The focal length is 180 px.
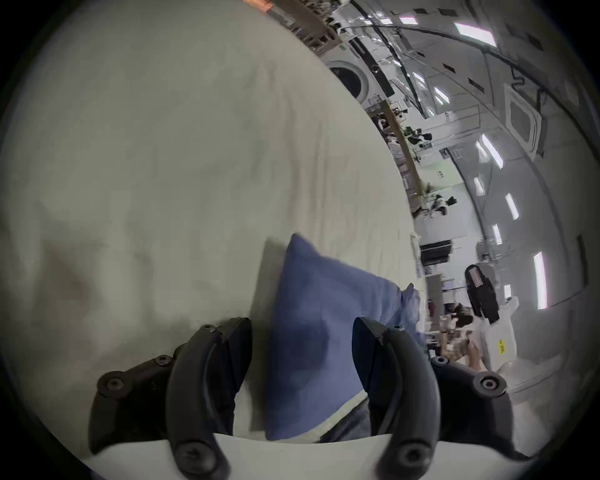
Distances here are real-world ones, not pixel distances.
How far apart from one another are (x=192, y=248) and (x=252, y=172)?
2.87 inches

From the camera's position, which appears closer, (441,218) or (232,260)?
(232,260)

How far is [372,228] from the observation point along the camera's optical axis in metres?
0.307

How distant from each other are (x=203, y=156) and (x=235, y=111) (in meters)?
0.062

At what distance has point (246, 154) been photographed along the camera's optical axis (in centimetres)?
12.5

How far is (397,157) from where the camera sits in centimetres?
400.1

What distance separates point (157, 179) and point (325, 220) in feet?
0.517

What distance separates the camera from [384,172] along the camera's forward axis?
0.559m

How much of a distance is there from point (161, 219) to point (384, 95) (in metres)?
1.666

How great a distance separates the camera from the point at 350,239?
0.228 m

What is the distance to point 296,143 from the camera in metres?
0.177

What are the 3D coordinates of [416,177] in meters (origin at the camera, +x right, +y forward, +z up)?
(1.424, 1.793, 0.771)

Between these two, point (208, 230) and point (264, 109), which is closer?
point (208, 230)

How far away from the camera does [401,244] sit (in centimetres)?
50.0

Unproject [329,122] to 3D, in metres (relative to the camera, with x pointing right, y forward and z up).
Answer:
(0.052, 0.271, 0.212)

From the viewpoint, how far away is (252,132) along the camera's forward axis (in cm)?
13.4

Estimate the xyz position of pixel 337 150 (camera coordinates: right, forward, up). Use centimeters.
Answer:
(6.0, 25.9, 14.5)

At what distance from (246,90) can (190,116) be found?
8.0 centimetres

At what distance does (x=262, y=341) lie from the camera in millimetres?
108

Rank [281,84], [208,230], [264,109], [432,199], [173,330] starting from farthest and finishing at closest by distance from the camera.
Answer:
[432,199]
[281,84]
[264,109]
[208,230]
[173,330]

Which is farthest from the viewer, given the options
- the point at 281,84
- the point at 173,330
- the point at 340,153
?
the point at 340,153

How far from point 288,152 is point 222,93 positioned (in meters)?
0.087
